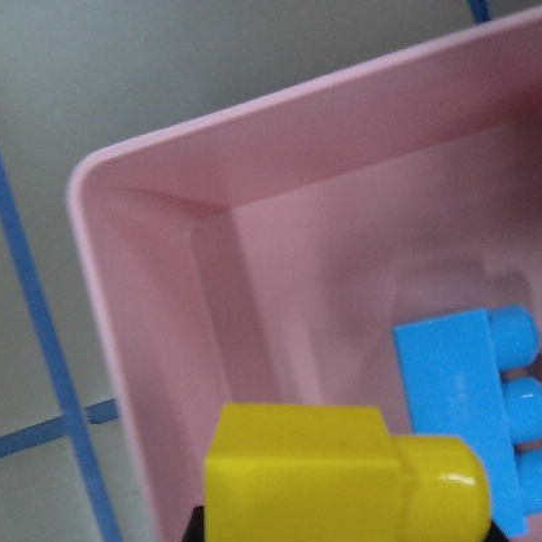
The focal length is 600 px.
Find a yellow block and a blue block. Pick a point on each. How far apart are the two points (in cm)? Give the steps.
Yellow block: at (322, 502), depth: about 13.0 cm
Blue block: at (454, 357), depth: about 24.9 cm
Offset in the image plane: about 6.3 cm
Depth offset = 24.9 - 13.0 = 11.9 cm
Straight-line distance = sqrt(offset in the image plane^2 + depth offset^2) = sqrt(6.3^2 + 11.9^2) = 13.5 cm
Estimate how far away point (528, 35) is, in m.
0.182
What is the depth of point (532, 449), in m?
0.278
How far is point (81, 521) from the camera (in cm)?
30.7
